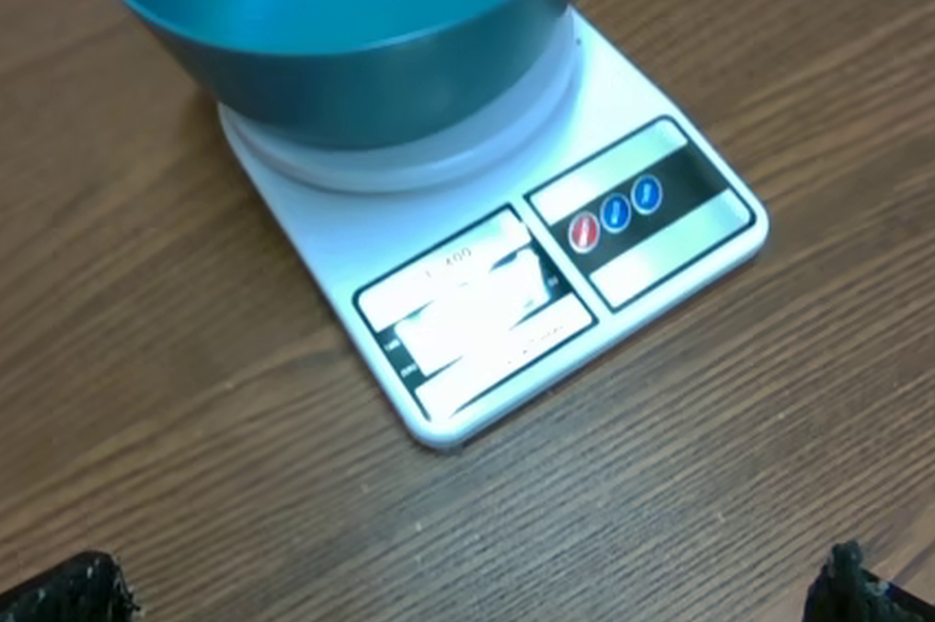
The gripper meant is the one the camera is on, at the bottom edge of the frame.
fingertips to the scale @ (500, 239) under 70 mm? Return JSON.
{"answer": false}

